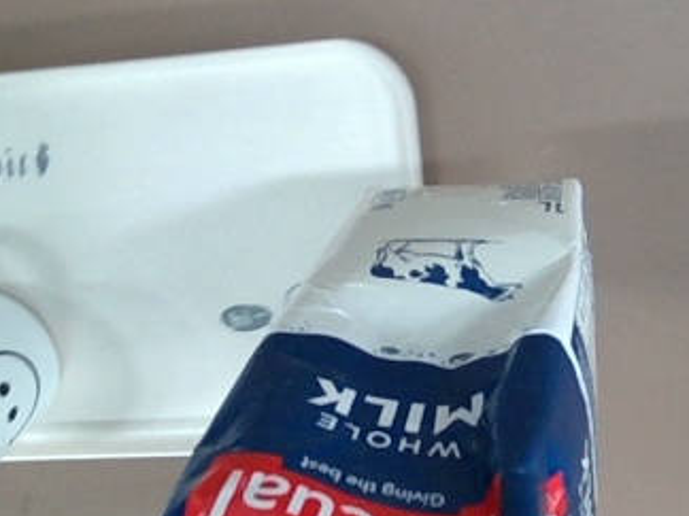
Q: So is the milk @ 402,476 further from the camera than 60 millimeters, would you say?
A: yes
Q: Need depth of the tray @ 171,207 from the camera.
A: 437 millimeters
Q: Report the depth value at point 547,285.
A: 200 millimeters
Q: Along the optical axis, what's the offset from point 317,457 to point 619,54?
A: 227 millimeters
